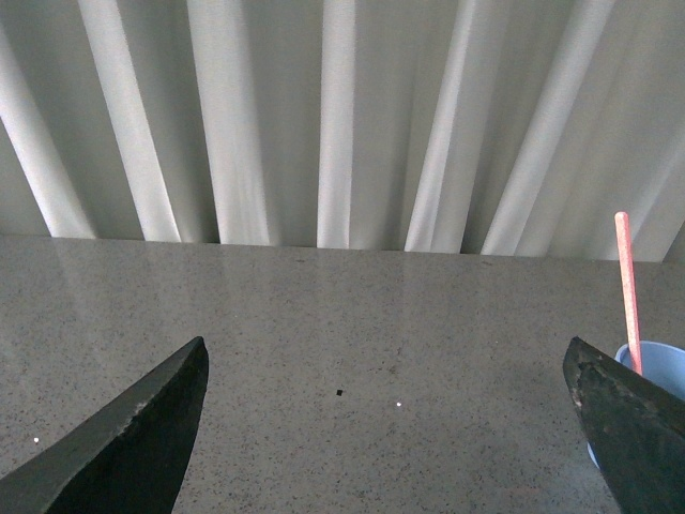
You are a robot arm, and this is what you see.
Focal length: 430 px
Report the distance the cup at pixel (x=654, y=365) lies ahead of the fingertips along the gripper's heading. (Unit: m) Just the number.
0.185

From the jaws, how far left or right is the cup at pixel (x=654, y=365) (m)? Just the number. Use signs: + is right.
0.251

